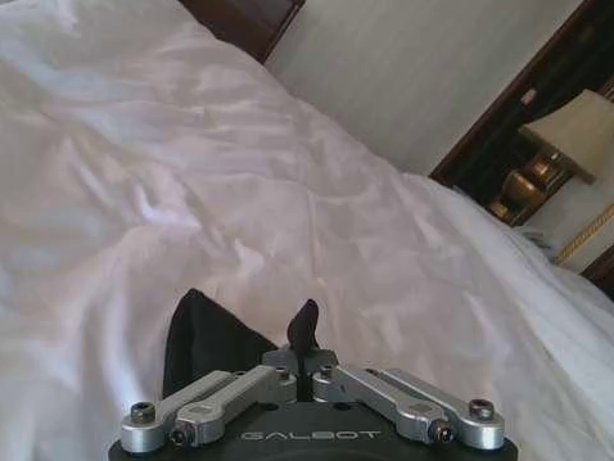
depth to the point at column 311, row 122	53.1 in
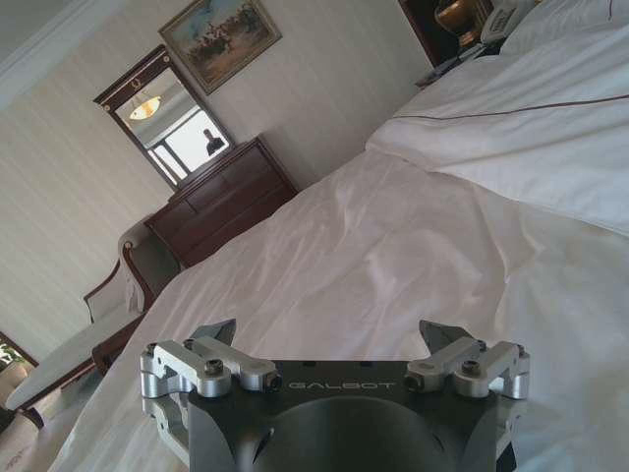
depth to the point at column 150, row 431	27.8 in
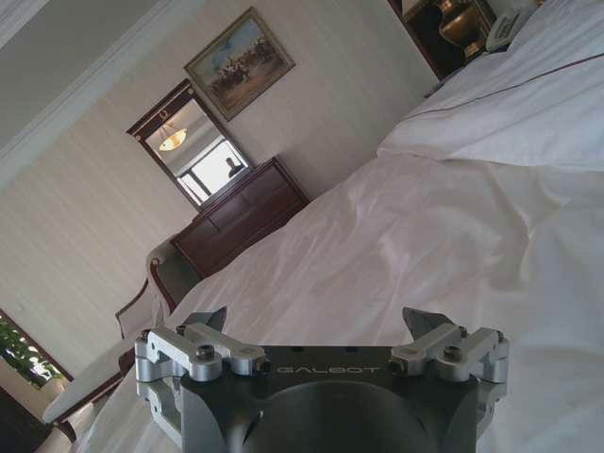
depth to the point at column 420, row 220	25.3 in
